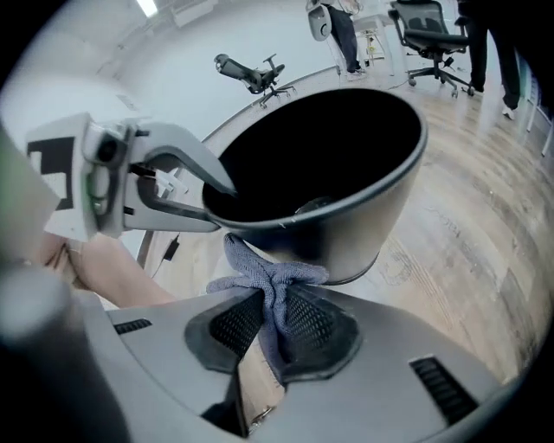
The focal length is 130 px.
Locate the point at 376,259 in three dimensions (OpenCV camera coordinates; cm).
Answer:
(20.4, 8.0, 22.0)

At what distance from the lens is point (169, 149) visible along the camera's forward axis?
0.296 feet

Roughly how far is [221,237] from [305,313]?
473 millimetres

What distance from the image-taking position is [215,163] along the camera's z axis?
0.113 metres

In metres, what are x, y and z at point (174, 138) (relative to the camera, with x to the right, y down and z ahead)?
(-0.090, -0.073, 0.089)

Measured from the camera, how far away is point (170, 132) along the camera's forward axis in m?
0.086

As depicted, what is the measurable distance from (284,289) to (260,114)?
2.065 meters

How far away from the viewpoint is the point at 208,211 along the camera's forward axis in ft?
0.359

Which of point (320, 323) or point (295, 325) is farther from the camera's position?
point (295, 325)

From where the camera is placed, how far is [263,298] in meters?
0.097

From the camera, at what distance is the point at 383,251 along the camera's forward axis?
220 mm

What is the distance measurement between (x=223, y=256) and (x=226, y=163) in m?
0.286

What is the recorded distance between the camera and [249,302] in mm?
82

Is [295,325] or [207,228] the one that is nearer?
[295,325]

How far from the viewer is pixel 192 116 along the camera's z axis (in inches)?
90.56

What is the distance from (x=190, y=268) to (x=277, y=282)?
56.2 cm

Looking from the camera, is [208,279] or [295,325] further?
[208,279]

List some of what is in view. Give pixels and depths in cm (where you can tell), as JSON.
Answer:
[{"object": "grey-blue cloth", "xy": [270, 282], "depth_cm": 10.0}, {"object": "bin", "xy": [372, 226]}]
